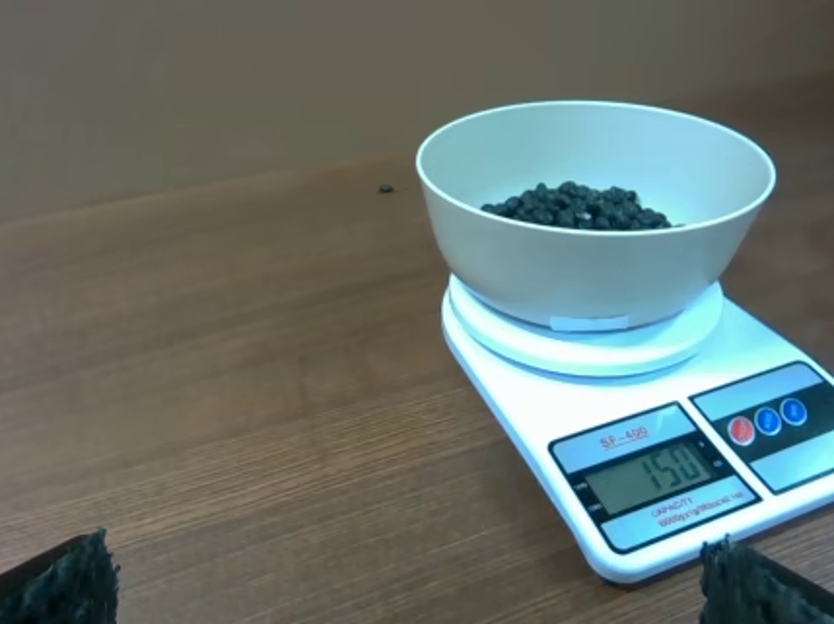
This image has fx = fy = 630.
Query: What distance is the display from the robot's fingertips?
Result: 191 millimetres from the fingertips.
Query: Give me the fingertip distance to the scale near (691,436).
Result: About 209 millimetres straight-line.
Query: Should the hand be moved left or right to match up with the white bowl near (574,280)?
Result: Confirmed: right.
Query: How far ahead of the fingertips is the white bowl, measured along the gripper's pointing direction?
Result: Around 179 millimetres forward.
